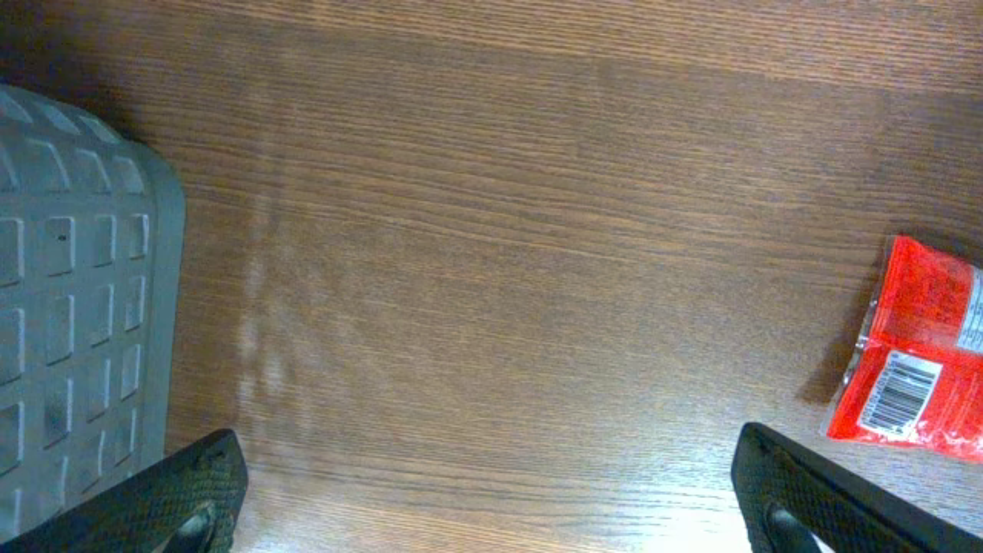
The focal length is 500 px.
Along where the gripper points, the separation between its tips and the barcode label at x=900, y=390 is 134 millimetres.
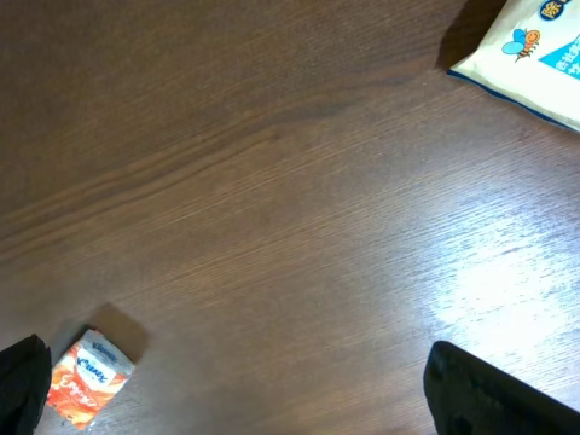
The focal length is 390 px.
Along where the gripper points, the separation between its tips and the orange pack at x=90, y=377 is 175 millimetres.
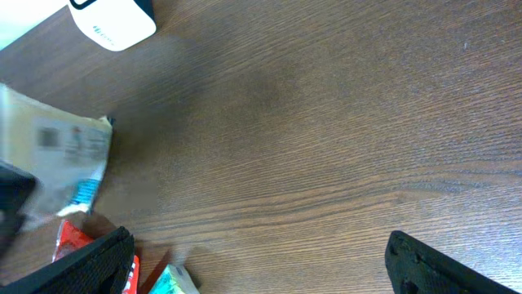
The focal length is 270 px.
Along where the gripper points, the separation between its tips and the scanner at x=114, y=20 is 287 millimetres.
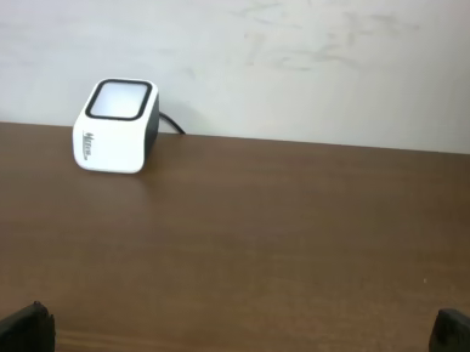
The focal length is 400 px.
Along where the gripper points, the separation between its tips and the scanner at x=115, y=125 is 396 millimetres.
